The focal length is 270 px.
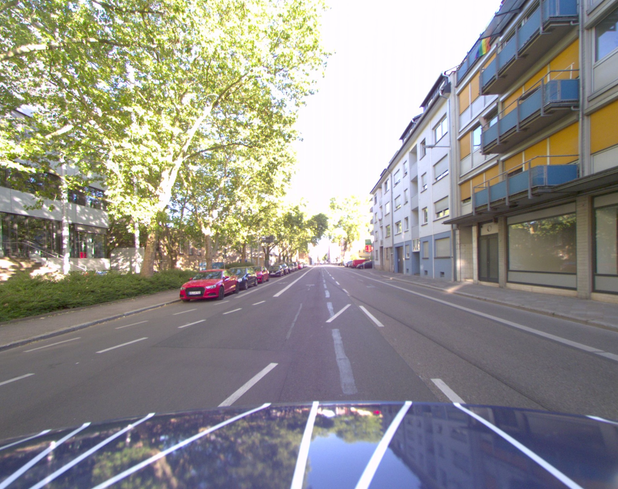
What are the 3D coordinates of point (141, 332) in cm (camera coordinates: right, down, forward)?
(-444, 236, 730)

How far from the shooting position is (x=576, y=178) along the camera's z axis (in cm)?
892

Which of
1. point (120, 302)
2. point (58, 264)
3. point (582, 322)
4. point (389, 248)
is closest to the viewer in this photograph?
point (582, 322)

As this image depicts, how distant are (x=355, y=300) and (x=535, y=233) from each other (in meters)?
9.06

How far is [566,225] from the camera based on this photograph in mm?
12463

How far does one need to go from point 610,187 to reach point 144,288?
1828 centimetres

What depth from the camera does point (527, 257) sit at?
12.5 meters

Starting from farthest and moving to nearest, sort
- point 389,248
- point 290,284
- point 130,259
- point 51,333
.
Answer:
1. point 130,259
2. point 389,248
3. point 290,284
4. point 51,333

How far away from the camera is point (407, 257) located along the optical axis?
27678 mm

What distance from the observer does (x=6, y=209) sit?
19.7 meters

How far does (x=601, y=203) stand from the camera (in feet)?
27.3

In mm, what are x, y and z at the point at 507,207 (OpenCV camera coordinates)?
(7681, -1406, 10471)

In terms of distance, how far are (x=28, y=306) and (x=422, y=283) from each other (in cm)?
1879

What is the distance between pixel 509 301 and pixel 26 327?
51.3ft

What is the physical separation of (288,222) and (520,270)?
25122 millimetres

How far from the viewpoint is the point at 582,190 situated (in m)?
8.16

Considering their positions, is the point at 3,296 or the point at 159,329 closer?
the point at 159,329

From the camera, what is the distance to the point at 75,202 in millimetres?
25352

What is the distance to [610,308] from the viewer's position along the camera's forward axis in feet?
25.4

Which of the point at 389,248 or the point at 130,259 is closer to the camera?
the point at 389,248

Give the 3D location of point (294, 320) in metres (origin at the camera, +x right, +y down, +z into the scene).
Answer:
(-0.39, 2.23, 7.84)

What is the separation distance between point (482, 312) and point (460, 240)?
30.3ft

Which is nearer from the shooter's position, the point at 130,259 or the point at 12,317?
the point at 12,317
